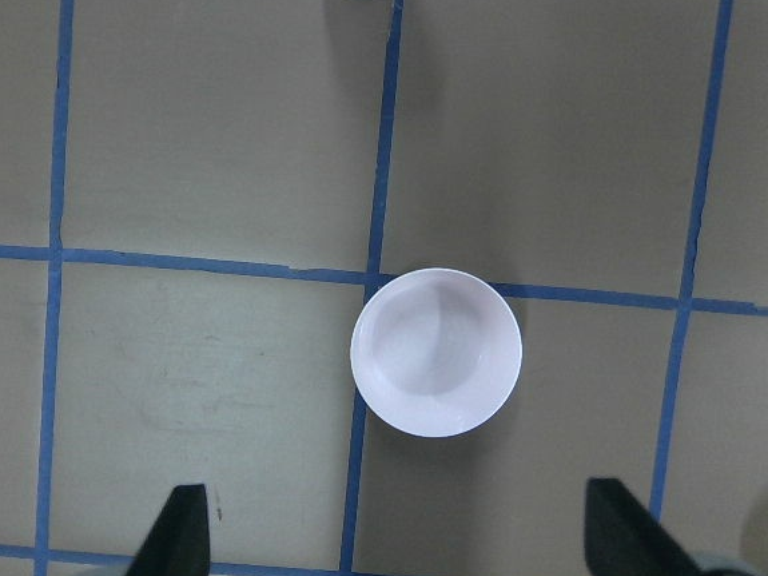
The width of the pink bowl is 5 inches.
